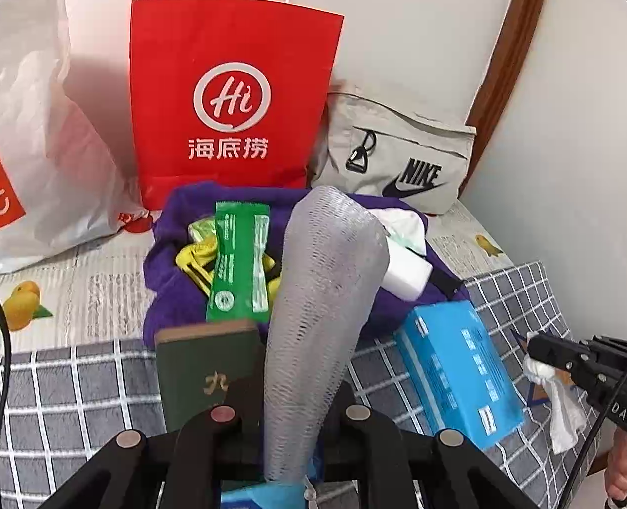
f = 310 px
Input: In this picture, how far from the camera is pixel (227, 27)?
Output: Depth: 23.8 centimeters.
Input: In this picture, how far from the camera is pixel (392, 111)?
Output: Depth: 41.4 centimeters.
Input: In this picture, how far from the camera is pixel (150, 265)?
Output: Depth: 26.1 centimeters.
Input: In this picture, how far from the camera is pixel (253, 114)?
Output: Depth: 32.1 centimeters.
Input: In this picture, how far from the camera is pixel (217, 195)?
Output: Depth: 36.6 centimeters.
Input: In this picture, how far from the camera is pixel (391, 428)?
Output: Depth: 7.1 centimeters.
